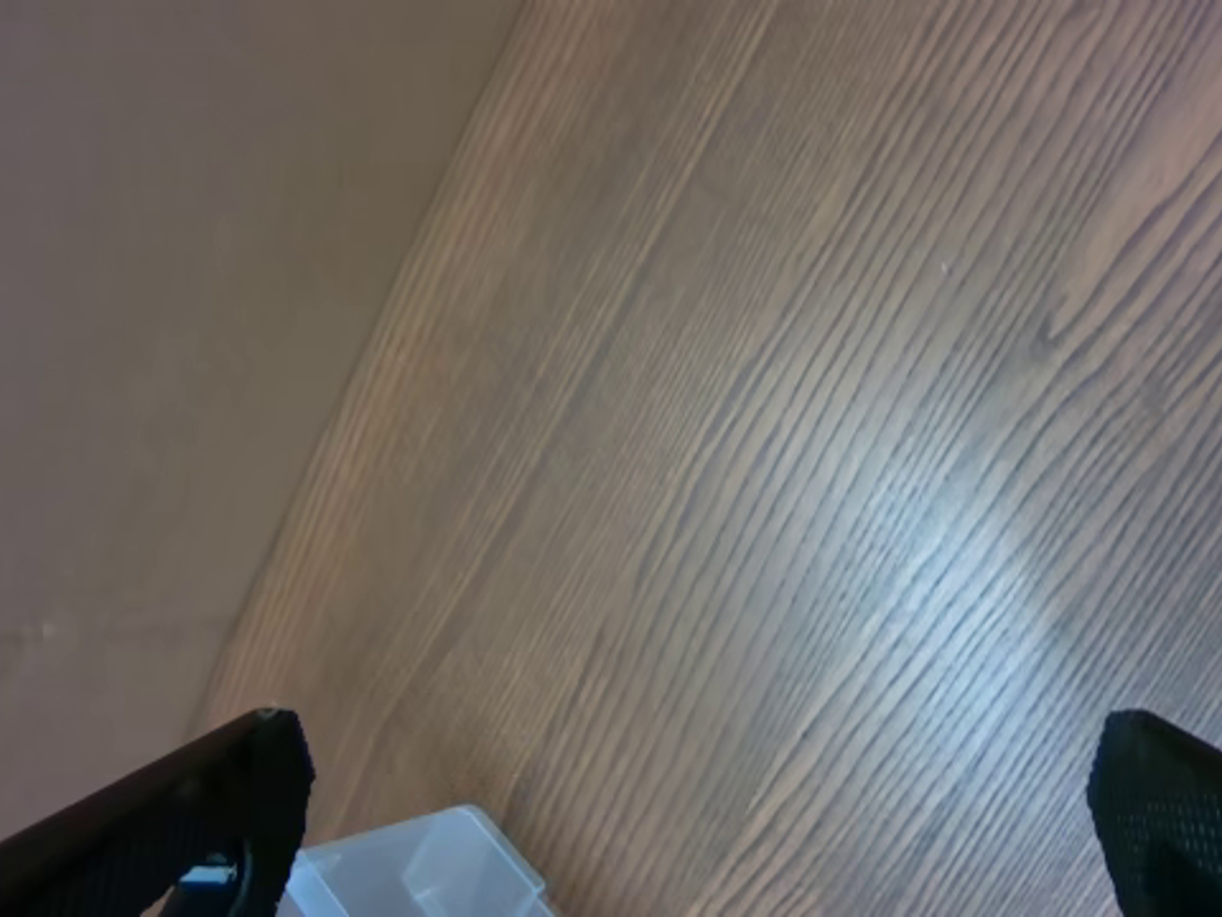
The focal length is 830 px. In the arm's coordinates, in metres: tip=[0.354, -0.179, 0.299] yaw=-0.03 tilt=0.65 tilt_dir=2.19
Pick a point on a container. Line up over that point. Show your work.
Container: at (403, 874)
Where the gripper would land: (976, 582)
Gap right in the picture ~ -0.281 m
Gap up in the picture ~ -0.162 m
Picture right, in the arm's axes = (cos(yaw), sin(yaw)) = (cos(-0.03), sin(-0.03)) = (1.000, -0.030)
Picture up, in the arm's axes = (-sin(yaw), cos(yaw)) = (0.030, 1.000)
Move = gap right * picture right + gap up * picture up = -0.281 * (1.000, -0.030) + (-0.162) * (0.030, 1.000) = (-0.286, -0.154) m
Goal = tip + move = (0.354, -0.179) + (-0.286, -0.154) = (0.068, -0.333) m
Length of the move = sqrt((-0.286)**2 + (-0.154)**2) = 0.325 m
Lined up to begin with (within 0.02 m)? 0.325 >= 0.02, so no
